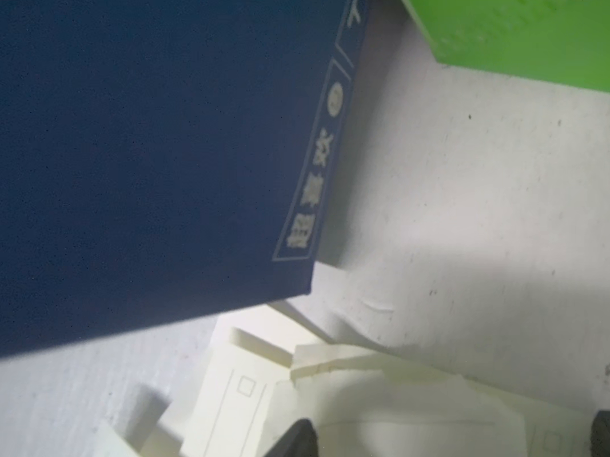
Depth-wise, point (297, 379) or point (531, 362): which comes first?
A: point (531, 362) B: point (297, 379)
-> A
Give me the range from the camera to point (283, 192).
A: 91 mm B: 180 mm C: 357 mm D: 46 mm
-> A
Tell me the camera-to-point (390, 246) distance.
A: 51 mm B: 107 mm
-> B
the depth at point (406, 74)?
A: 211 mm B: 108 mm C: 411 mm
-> B
